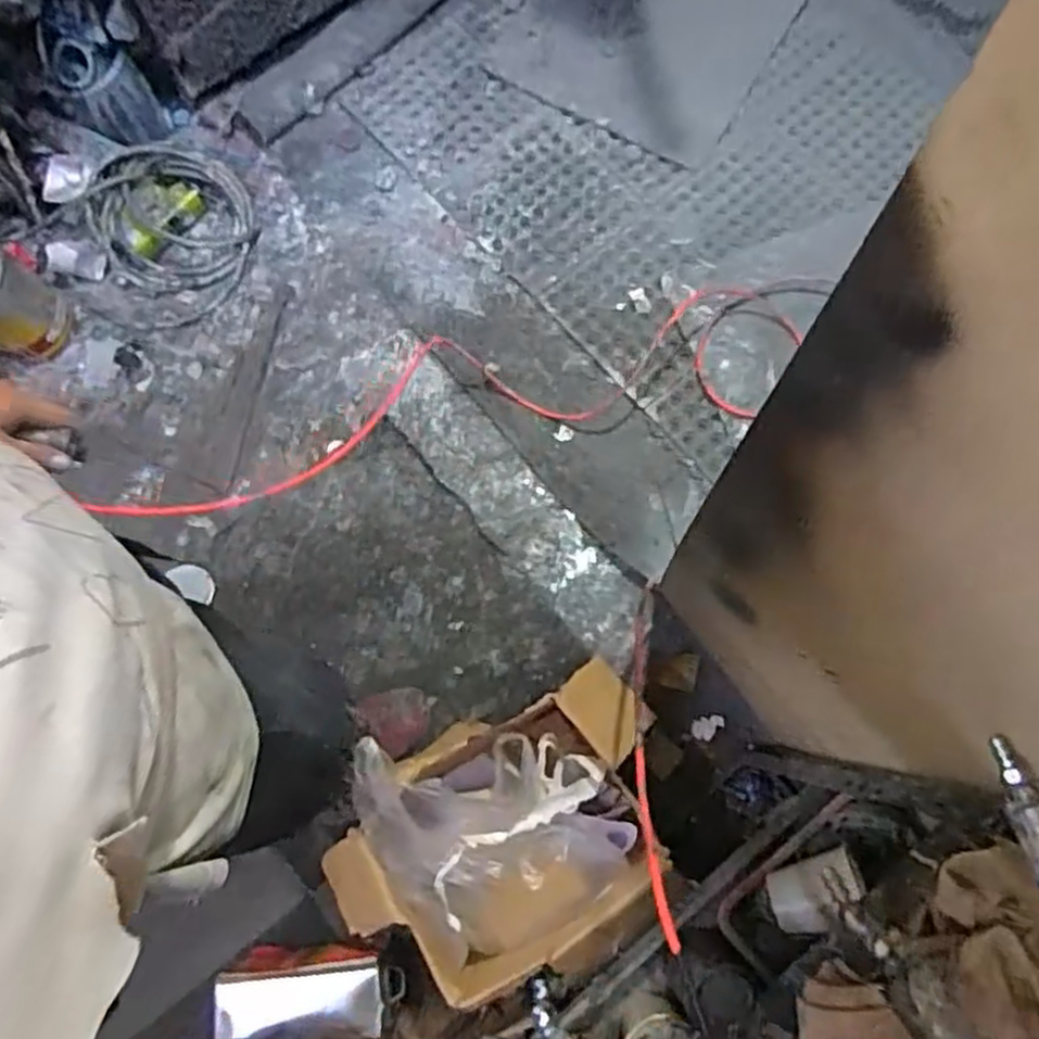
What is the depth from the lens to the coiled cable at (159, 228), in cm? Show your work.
Opposite edges: (166, 146), (166, 330)
Physical size across the line of sight ≈ 35.9 cm
Apparent size = 330 - 146 = 184 px
Focal length ≈ 790 px
Depth = focal length · physical size / apparent size = 790 · 35.9 / 184 = 154.1 cm
